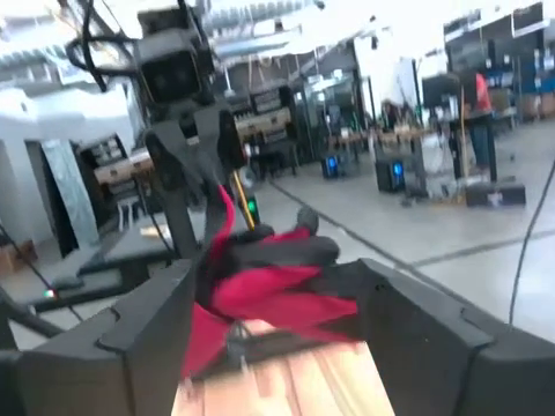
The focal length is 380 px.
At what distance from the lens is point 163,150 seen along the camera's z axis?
28.8cm

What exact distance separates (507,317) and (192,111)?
2455 mm

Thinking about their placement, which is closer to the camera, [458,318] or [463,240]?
[458,318]

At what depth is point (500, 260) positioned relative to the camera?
2.93 metres

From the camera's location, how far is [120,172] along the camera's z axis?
306 mm

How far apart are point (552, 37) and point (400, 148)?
2945 mm

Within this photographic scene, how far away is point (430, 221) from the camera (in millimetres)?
4101

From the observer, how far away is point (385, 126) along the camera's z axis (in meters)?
6.03

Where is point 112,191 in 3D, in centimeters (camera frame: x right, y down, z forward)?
(-14.0, -1.4, 30.6)

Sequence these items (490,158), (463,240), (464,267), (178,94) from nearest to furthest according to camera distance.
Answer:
(178,94)
(464,267)
(463,240)
(490,158)

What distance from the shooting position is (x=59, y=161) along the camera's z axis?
16.363ft

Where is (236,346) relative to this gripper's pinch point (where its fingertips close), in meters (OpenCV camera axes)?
(-0.081, 0.250, 0.613)

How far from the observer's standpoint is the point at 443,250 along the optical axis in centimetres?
331.2

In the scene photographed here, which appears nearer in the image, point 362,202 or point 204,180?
point 204,180

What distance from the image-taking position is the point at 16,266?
198.92 inches

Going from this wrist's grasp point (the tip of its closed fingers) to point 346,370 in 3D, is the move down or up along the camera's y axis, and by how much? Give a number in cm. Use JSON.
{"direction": "down", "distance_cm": 26.1}

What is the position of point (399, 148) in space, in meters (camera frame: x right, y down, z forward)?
(1.758, -0.867, 5.643)

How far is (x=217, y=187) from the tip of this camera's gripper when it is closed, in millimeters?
156

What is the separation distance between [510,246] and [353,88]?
414.4cm

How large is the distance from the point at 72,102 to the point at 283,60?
3.50 metres

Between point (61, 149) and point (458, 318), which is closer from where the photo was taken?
point (458, 318)

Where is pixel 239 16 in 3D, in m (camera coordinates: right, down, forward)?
(-0.495, -2.471, 4.801)

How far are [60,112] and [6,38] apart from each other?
1461 millimetres

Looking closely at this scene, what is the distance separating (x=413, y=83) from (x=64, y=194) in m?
5.40

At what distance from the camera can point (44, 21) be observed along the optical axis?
4188 millimetres

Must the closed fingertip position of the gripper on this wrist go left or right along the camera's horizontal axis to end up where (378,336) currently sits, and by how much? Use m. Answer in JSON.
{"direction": "right", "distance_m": 0.025}

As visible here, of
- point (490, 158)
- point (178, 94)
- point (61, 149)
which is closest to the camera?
point (178, 94)
